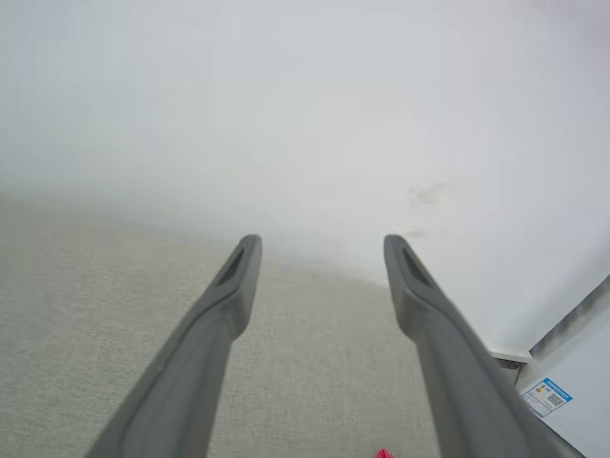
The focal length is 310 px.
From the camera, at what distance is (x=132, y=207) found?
623 mm

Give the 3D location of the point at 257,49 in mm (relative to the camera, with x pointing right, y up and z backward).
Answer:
(-72, 274, -474)

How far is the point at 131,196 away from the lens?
610mm

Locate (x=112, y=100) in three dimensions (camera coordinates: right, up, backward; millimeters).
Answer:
(-318, 212, -520)

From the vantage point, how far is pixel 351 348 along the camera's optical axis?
1.243 feet

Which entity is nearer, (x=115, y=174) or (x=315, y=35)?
(x=315, y=35)

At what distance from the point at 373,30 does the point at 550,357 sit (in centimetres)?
85.2

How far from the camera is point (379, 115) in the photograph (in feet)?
1.696

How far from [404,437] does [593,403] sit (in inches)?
26.83

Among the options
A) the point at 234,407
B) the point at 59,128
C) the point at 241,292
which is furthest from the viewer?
the point at 59,128

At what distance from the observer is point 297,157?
1.841 feet

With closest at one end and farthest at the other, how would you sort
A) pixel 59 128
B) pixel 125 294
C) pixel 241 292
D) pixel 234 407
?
1. pixel 241 292
2. pixel 234 407
3. pixel 125 294
4. pixel 59 128

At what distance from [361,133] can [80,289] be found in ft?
1.489

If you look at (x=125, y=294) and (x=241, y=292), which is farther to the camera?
(x=125, y=294)

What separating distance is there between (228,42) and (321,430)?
1.711ft

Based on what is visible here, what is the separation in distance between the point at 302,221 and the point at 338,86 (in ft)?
0.856

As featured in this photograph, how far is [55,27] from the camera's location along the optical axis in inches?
18.30

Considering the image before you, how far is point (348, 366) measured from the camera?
1.173ft

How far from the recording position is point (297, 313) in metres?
0.401

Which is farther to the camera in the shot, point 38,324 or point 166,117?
point 166,117

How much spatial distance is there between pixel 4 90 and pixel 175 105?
11.48 inches

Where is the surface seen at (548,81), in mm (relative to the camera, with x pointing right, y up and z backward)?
(394, 239, -473)

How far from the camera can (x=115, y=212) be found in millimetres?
629
